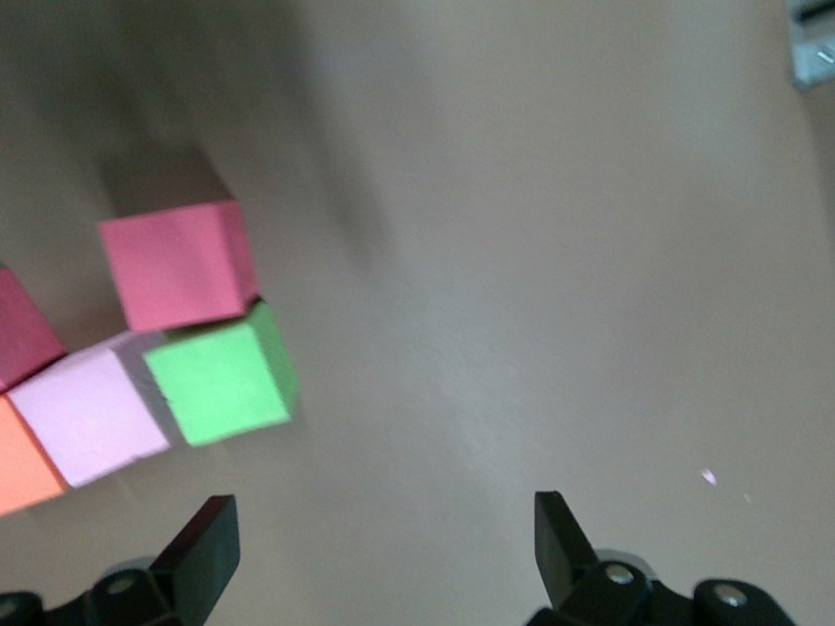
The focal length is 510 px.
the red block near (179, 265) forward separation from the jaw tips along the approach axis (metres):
0.111
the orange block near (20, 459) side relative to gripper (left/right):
left
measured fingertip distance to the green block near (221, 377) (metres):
0.156
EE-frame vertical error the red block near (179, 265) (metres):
up 0.074
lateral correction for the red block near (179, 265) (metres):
left 0.115
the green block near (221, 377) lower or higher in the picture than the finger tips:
higher
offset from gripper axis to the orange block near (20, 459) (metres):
left 0.208; down 0.033
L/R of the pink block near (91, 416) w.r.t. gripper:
left
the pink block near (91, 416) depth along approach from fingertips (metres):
0.114
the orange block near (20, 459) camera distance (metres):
0.275
